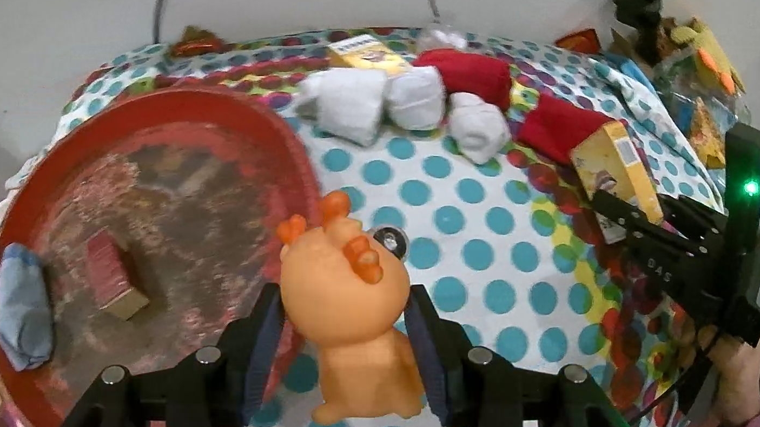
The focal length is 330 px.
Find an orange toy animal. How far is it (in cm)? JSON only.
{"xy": [344, 288], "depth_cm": 9.5}
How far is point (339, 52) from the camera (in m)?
0.315
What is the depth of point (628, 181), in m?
0.177
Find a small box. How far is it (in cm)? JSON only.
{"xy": [359, 52], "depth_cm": 31.3}
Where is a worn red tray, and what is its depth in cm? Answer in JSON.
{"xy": [191, 177], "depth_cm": 26.6}
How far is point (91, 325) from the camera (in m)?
0.188
